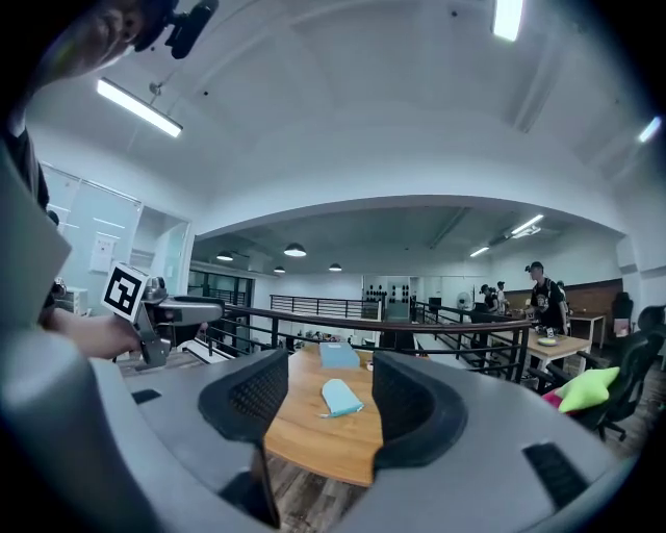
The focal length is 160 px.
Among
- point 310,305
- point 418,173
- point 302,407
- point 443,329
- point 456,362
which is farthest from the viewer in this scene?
point 310,305

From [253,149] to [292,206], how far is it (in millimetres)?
1637

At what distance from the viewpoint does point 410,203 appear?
1368 millimetres

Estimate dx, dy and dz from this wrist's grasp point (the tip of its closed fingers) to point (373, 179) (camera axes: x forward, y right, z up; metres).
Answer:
(1.286, 0.400, 0.976)

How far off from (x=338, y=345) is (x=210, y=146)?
344.5 cm

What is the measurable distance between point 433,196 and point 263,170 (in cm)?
217.7

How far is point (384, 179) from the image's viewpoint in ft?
4.451

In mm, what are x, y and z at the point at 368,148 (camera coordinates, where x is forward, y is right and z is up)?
(1463, 399, 1393)

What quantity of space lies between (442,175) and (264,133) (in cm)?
270.1

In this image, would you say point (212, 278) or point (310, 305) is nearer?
point (212, 278)

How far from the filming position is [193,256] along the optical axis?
3951mm

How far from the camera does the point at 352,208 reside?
157.6cm

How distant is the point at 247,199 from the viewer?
193.9cm

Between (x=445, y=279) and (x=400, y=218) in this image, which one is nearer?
(x=400, y=218)

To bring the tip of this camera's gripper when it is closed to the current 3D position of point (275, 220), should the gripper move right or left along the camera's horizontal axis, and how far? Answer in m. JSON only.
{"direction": "left", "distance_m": 0.726}

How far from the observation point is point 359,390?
652 mm

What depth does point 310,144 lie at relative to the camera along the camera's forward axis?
67.43 inches

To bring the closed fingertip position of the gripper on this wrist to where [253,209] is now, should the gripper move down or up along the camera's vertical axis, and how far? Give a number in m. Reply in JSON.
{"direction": "up", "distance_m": 0.886}

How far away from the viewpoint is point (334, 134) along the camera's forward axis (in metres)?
1.621

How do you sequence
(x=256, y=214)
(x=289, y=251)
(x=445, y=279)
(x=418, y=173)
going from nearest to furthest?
(x=418, y=173) < (x=256, y=214) < (x=289, y=251) < (x=445, y=279)

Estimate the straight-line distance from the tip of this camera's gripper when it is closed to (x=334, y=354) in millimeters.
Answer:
999

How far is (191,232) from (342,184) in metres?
2.665

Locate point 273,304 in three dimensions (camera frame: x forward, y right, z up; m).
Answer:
(7.737, -3.082, -1.611)

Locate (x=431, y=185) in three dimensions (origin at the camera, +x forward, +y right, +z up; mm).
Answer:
(1208, 907, 808)

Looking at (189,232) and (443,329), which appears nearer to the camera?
(443,329)

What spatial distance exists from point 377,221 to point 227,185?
3.707 metres

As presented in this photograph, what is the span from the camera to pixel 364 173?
1.433 metres
